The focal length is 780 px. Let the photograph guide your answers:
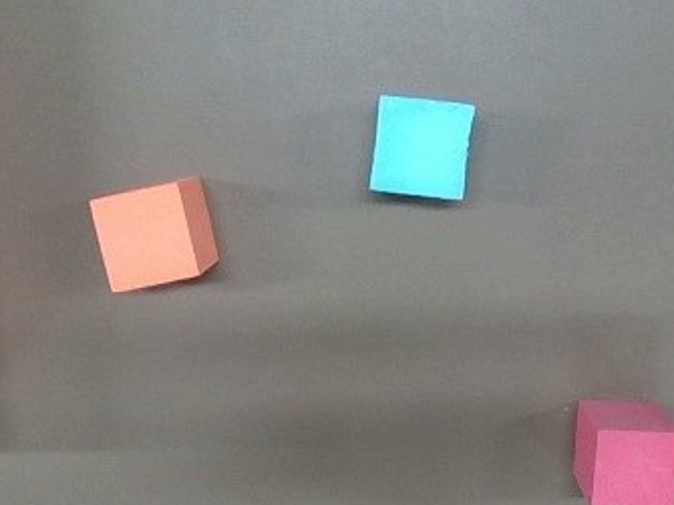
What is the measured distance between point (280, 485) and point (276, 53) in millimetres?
319

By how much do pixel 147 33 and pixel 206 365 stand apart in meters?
0.239

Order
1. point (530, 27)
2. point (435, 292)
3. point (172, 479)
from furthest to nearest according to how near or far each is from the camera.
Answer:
point (172, 479) > point (435, 292) > point (530, 27)

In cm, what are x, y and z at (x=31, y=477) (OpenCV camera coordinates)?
(-23.5, 17.4, 60.7)

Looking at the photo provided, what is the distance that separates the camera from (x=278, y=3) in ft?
1.761

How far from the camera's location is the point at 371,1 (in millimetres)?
532

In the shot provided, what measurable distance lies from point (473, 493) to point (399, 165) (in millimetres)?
263

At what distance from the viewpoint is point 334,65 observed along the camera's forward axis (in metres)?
0.541

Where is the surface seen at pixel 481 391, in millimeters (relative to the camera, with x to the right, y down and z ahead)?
(107, 103, 571)

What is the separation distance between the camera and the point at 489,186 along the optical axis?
0.546 meters

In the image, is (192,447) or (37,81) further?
(192,447)

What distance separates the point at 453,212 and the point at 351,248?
78 mm

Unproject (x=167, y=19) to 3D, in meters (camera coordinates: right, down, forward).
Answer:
(-0.115, -0.160, 0.544)

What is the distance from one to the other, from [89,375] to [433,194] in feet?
0.961

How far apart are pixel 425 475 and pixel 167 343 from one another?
0.712 feet

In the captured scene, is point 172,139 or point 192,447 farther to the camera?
point 192,447

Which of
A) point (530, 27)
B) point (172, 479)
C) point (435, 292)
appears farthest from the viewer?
point (172, 479)

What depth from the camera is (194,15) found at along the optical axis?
21.35 inches

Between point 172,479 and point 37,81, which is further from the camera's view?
point 172,479

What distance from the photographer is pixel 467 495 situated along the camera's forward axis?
585 mm

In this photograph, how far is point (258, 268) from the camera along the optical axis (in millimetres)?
568

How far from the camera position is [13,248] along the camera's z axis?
0.578 meters

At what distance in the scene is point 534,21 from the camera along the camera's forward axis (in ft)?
1.728
